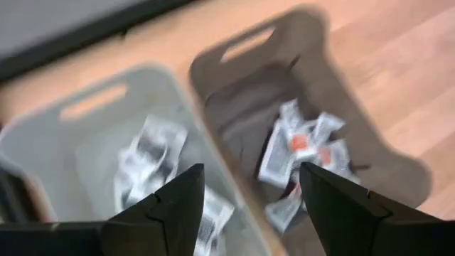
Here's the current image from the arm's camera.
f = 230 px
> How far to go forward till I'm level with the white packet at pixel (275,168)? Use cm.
11.5 cm
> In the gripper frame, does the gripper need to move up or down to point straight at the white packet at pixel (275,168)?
Down
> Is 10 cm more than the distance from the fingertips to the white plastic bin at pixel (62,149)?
Nope
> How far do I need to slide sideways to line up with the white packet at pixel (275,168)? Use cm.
Right 3.7 cm
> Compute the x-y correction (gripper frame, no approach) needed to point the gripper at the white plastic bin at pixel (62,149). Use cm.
Left 17.9 cm; down 4.1 cm
